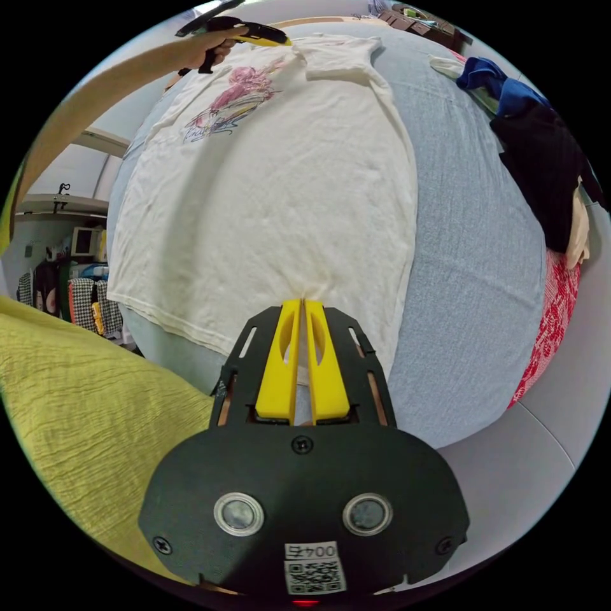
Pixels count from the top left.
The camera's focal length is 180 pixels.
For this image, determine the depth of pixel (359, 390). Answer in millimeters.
67 mm or so.
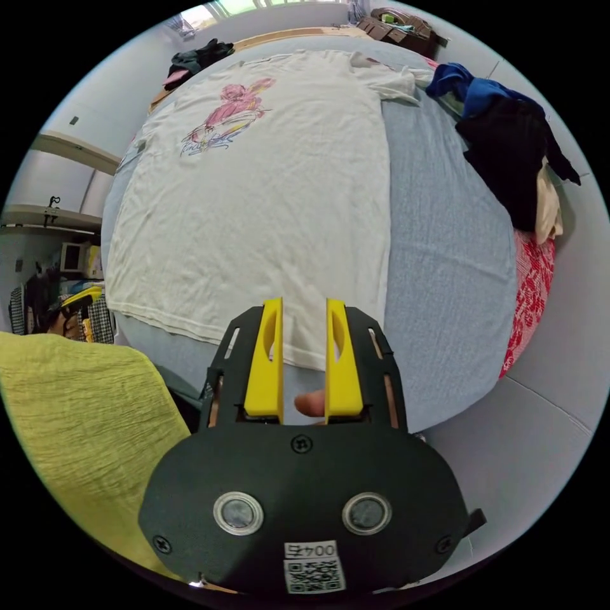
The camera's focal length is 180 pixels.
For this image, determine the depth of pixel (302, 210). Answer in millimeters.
215 mm or so.
